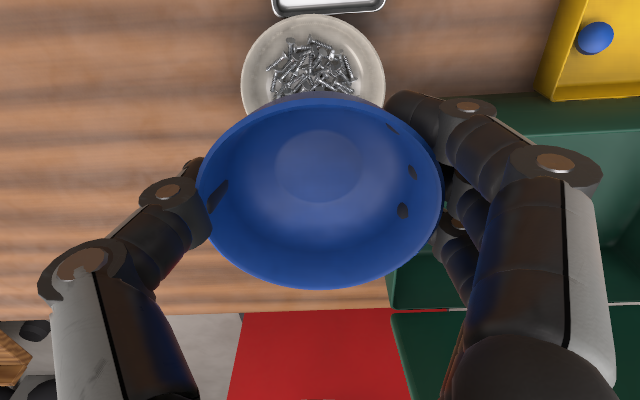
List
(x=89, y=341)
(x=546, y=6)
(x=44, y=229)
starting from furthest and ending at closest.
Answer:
(x=44, y=229) → (x=546, y=6) → (x=89, y=341)

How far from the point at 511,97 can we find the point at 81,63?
14.04 inches

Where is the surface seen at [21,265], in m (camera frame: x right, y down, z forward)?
(-0.385, 0.085, 0.425)

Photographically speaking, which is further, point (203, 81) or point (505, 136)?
point (203, 81)

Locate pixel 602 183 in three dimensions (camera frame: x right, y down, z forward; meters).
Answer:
(0.292, -0.017, 0.340)

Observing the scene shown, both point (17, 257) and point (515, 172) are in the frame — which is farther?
point (17, 257)

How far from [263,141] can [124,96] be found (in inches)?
8.89

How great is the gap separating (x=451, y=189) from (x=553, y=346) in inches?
3.14

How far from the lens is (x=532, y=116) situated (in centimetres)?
24.3

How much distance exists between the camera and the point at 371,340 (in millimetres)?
1504

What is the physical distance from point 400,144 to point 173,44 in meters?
0.23

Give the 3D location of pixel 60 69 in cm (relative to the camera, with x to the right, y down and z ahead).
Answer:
(-21.6, -10.9, 27.5)

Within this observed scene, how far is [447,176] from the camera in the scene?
116 mm

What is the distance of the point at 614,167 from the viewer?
0.33 meters

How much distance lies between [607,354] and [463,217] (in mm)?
67

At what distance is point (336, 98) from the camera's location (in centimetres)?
9.4

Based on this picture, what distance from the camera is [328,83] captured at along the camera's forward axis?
26.7 cm

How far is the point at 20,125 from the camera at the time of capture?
306 millimetres

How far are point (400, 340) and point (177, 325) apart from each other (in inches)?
79.52

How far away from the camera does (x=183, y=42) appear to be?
0.26 m

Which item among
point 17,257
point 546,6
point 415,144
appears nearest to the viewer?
point 415,144

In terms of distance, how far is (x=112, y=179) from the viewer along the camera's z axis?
34.3cm

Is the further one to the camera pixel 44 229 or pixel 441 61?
pixel 44 229
